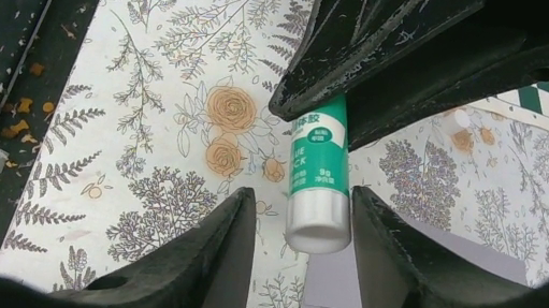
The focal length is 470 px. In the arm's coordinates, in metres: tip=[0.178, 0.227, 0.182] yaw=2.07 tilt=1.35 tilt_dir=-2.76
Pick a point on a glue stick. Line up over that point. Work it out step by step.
Glue stick: at (318, 229)
Where the gripper would land: (302, 197)
Error right in the picture ~ -0.001 m
Error up in the picture ~ -0.013 m
Picture right, in the arm's axes = (cos(yaw), sin(yaw)) = (cos(2.07), sin(2.07)) = (-0.479, 0.878)
Picture up, in the arm's axes = (-sin(yaw), cos(yaw)) = (-0.878, -0.479)
Move = error right * picture right + error up * picture up = -0.001 * (-0.479, 0.878) + (-0.013) * (-0.878, -0.479) = (0.012, 0.005) m
Goal = tip + move = (0.178, 0.227) + (0.012, 0.005) = (0.190, 0.232) m
Length of the move = sqrt(0.012**2 + 0.005**2) = 0.013 m
Lined up already (within 0.02 m)? 0.013 < 0.02, so yes
